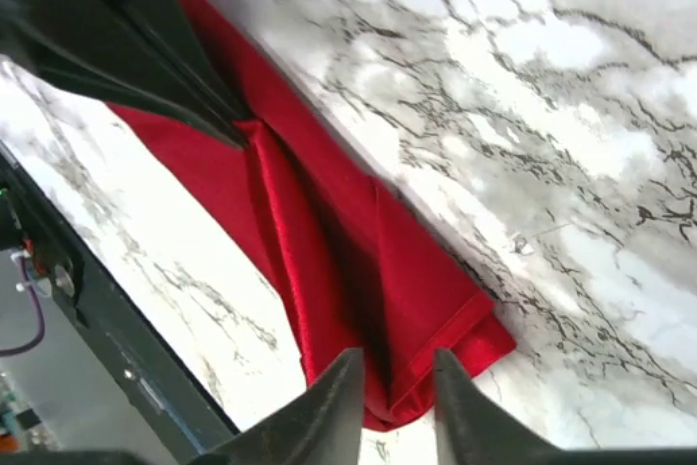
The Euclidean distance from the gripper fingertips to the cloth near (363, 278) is 8.1 cm.
